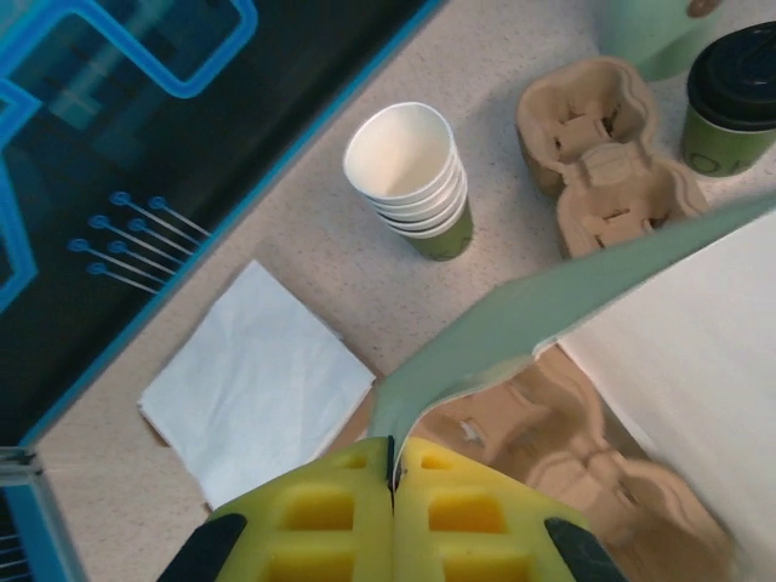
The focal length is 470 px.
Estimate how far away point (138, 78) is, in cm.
47.9
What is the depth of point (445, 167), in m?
0.35
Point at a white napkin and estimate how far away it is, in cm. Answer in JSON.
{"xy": [255, 382], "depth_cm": 48.0}
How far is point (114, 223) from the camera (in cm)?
56.0
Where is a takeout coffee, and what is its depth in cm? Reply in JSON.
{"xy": [731, 96], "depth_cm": 34.5}
